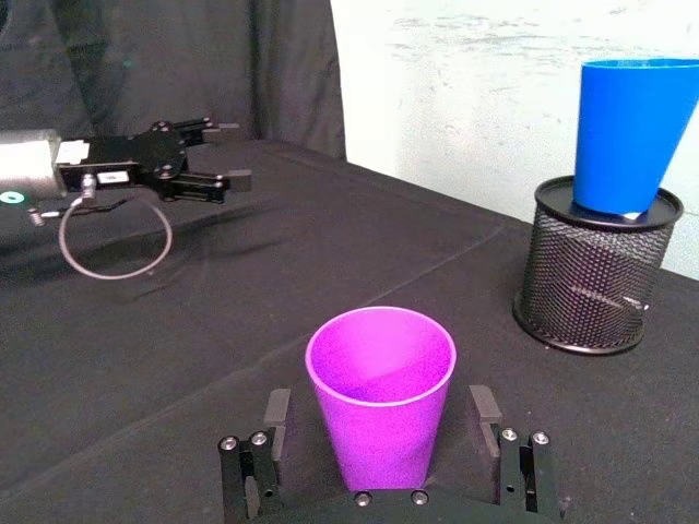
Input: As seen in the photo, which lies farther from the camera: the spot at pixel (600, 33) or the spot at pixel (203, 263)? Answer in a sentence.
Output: Comparing the spot at pixel (203, 263) and the spot at pixel (600, 33), the more distant object is the spot at pixel (600, 33).
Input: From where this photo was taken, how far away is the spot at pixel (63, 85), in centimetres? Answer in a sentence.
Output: From the lens, the spot at pixel (63, 85) is about 66.1 centimetres away.
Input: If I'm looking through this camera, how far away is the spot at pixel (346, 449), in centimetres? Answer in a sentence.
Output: Along the camera's viewing axis, the spot at pixel (346, 449) is 18.9 centimetres out.
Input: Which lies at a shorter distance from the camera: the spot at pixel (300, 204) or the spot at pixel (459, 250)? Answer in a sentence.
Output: Looking at the spot at pixel (300, 204) and the spot at pixel (459, 250), what sits nearer the lens is the spot at pixel (459, 250).
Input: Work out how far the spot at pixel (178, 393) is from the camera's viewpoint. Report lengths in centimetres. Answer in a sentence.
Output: In this image, the depth of the spot at pixel (178, 393) is roughly 28.1 centimetres.
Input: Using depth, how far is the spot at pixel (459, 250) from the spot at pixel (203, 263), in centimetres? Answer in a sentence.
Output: The spot at pixel (459, 250) and the spot at pixel (203, 263) sit about 25.7 centimetres from each other.
